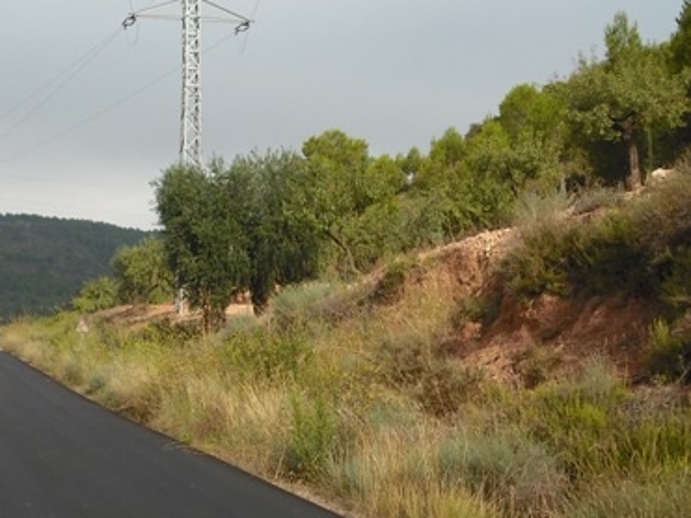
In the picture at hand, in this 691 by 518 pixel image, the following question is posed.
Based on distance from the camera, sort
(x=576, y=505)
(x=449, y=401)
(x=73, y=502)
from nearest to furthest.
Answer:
1. (x=576, y=505)
2. (x=73, y=502)
3. (x=449, y=401)

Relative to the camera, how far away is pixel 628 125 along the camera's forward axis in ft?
108

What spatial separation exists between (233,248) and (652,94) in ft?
42.2

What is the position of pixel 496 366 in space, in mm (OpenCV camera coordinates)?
(2390, 1706, 18024)

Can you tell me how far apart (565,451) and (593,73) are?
23.4 metres

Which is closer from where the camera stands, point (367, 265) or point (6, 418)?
point (6, 418)

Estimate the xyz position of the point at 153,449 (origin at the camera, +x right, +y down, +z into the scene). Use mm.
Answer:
(-2898, 2883, 16923)

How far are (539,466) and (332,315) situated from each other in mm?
15331

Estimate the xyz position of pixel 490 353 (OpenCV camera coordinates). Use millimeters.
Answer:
(2409, 1569, 18872)

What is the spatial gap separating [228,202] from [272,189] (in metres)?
1.50

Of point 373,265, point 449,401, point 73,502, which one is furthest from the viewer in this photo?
point 373,265

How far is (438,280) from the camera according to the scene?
2376cm

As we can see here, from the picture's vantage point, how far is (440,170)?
52.3 metres

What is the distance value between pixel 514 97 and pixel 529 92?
37.5 inches

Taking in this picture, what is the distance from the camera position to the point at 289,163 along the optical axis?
119 feet

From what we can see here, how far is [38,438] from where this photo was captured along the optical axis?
61.5 feet

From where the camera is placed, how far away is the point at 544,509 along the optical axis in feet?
35.1

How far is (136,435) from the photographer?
19.2 meters

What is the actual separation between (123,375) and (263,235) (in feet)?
32.0

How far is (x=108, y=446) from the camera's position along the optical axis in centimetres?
1744

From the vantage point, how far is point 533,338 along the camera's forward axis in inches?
734

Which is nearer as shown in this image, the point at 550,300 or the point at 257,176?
the point at 550,300
